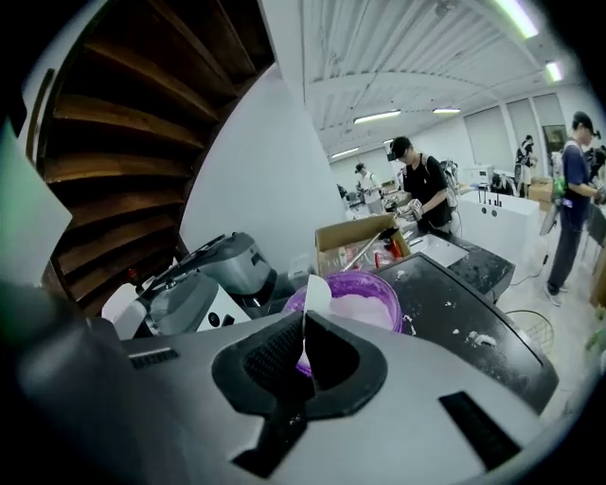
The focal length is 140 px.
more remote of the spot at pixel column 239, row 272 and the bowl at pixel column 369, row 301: the spot at pixel column 239, row 272
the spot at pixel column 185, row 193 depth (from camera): 115 cm
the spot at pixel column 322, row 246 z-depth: 95 cm
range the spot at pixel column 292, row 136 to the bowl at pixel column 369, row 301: 145 cm
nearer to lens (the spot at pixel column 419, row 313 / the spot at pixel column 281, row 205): the spot at pixel column 419, row 313
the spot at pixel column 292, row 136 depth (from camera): 115 cm
